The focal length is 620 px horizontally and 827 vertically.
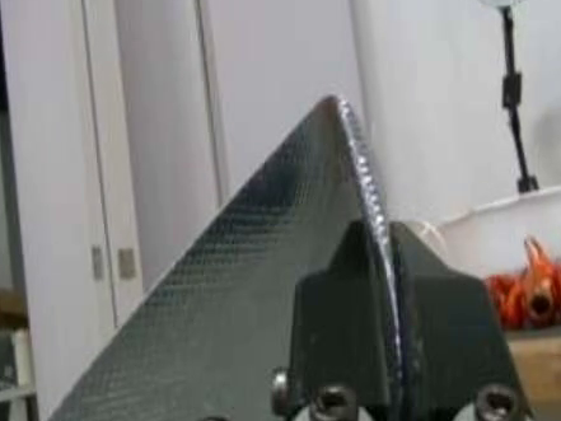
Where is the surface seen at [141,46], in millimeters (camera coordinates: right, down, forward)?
(-319, -283, 1475)

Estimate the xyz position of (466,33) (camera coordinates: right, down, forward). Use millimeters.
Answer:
(395, -279, 1294)

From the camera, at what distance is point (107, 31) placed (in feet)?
4.040

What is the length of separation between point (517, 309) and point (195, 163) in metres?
1.115

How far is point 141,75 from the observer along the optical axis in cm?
146.7

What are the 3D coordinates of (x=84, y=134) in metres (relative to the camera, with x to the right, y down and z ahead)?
(-0.360, -0.104, 1.177)

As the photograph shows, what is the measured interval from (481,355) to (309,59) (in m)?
1.501

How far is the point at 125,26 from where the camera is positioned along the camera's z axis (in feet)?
4.854

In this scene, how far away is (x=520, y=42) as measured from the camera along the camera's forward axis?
116.1cm

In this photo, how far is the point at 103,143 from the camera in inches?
46.83

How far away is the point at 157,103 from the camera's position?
4.796 ft

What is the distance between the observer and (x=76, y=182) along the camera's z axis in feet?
3.940

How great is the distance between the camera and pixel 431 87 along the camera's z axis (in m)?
1.405

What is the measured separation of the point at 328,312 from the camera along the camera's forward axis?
0.367ft
